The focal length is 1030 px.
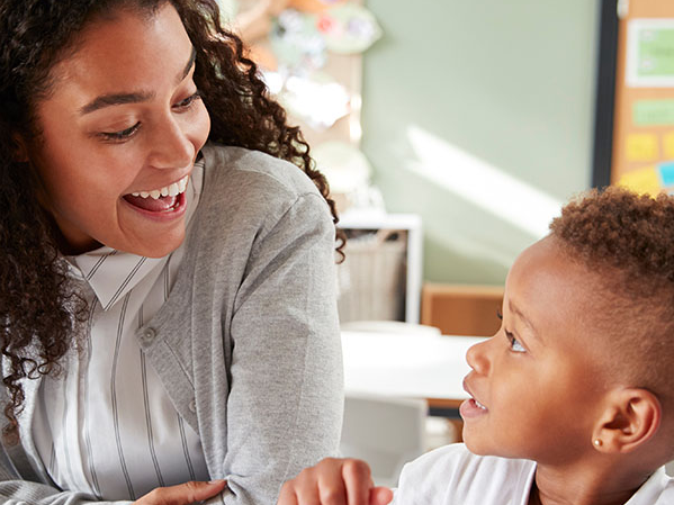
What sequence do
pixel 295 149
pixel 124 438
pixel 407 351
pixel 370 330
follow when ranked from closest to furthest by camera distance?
pixel 124 438
pixel 295 149
pixel 407 351
pixel 370 330

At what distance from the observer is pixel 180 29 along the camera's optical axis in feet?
3.53

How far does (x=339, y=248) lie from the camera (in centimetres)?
126

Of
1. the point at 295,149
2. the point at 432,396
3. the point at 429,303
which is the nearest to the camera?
the point at 295,149

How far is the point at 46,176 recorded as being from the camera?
1.11 meters

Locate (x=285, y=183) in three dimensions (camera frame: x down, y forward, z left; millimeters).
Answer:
(-74, 1113, 56)

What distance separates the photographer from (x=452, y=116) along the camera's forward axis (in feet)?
14.0

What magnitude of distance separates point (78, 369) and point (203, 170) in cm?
26

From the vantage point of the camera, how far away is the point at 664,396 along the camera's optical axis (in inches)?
32.3

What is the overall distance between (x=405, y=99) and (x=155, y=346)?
131 inches

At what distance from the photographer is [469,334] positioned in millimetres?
4101

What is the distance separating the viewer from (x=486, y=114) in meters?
4.27

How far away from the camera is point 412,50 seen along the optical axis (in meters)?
4.27

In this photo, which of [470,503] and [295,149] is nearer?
[470,503]

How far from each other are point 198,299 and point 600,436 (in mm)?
429

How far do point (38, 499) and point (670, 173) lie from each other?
142 inches

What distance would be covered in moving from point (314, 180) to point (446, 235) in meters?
3.03

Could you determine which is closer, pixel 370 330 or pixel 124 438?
pixel 124 438

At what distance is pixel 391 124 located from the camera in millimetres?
4287

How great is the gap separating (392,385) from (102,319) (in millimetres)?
1194

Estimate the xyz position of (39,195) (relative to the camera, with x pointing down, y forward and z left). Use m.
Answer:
(-0.06, 1.13, 0.33)

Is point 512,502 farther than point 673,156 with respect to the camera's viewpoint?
No

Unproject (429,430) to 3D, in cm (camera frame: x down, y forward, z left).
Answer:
(71, 409, -37)
